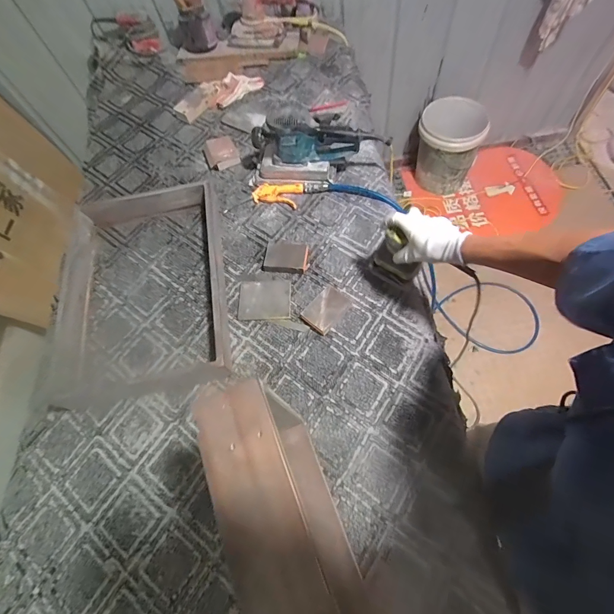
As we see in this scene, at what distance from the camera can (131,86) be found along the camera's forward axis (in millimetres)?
1248

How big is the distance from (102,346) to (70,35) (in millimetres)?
1340

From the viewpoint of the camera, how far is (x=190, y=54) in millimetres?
1261

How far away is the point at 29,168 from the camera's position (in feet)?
5.180

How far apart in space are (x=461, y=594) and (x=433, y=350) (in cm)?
41.9

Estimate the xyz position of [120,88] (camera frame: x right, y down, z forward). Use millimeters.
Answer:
(-660, -779, 1268)

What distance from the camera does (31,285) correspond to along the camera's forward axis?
4.634ft

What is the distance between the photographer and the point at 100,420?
73.6 cm

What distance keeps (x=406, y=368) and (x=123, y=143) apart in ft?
3.572

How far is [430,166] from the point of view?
177.6 centimetres

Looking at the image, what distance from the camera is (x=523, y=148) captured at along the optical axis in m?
1.917

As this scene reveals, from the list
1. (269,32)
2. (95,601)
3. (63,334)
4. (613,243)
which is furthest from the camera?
(269,32)

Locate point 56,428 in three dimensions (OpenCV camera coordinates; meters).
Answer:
(-0.514, 0.250, 0.737)

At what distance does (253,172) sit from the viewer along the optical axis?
0.989 m

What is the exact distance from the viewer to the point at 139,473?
26.90 inches

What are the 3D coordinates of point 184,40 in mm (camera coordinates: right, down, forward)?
(-412, -911, 1205)

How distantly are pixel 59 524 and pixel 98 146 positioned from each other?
1.039 metres

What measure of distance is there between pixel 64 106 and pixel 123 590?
1.843 metres

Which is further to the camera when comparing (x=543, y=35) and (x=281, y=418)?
(x=543, y=35)

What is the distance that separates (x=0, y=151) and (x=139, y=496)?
61.09 inches

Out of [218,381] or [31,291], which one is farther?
[31,291]

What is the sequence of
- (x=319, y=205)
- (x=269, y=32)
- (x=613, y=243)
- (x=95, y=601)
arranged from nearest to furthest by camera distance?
(x=613, y=243)
(x=95, y=601)
(x=319, y=205)
(x=269, y=32)

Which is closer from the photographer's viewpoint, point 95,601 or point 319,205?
point 95,601
